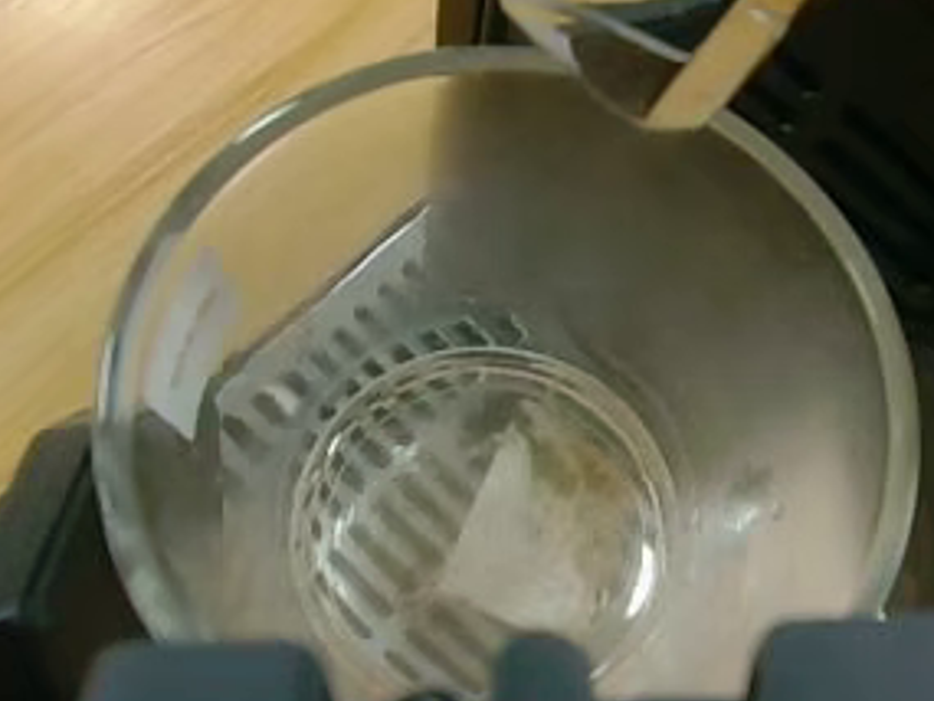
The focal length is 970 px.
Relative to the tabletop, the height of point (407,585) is 42 millimetres.
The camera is 189 millimetres above the tabletop.
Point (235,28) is 0 millimetres above the tabletop.
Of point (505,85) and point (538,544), point (505,85) is higher.
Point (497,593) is 42 millimetres above the tabletop.
